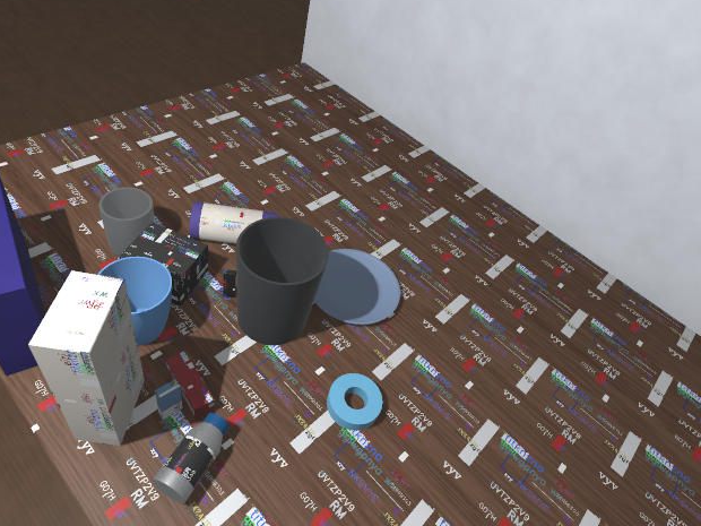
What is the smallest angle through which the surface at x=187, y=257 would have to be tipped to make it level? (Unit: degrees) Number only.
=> 1
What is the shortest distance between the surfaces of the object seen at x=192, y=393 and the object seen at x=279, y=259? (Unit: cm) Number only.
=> 8.6
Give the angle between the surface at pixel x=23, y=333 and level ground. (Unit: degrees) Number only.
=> 90
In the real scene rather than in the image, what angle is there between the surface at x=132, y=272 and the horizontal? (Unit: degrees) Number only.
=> 84
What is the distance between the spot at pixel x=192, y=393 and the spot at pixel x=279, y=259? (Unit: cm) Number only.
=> 21.9
